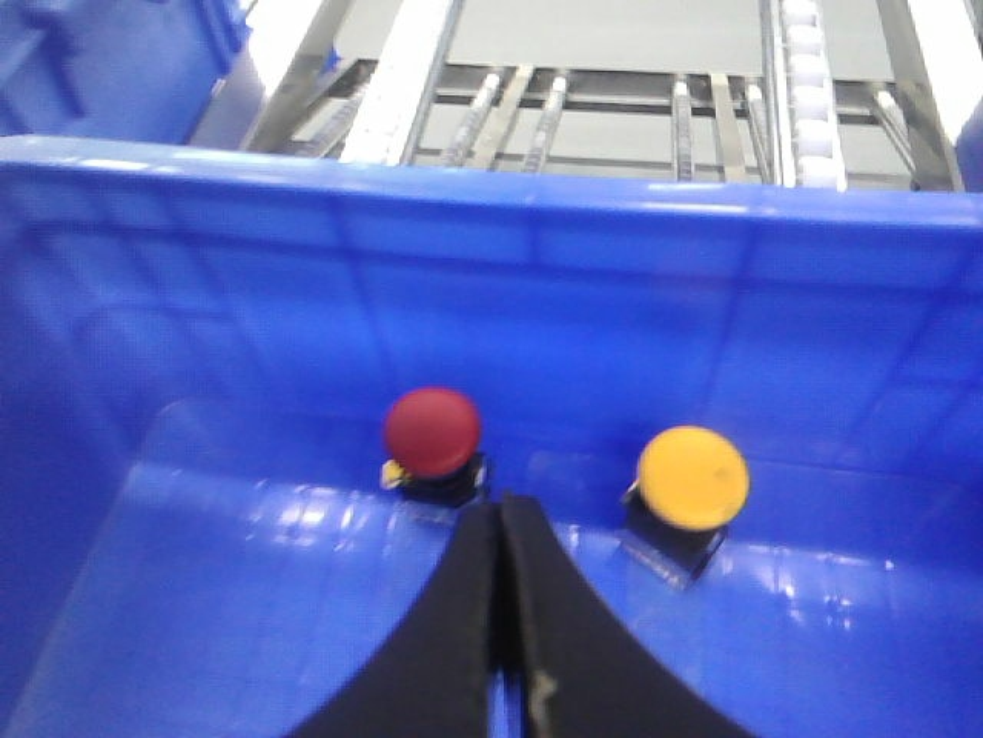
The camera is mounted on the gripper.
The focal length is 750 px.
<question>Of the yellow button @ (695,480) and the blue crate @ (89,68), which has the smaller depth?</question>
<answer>yellow button</answer>
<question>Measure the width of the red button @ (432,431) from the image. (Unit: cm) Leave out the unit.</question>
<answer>3.6</answer>
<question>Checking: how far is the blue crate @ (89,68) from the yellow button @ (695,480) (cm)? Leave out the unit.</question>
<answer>36.4</answer>
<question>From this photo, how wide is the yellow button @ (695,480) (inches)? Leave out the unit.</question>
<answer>1.5</answer>
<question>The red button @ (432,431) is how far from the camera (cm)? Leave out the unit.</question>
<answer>28.4</answer>
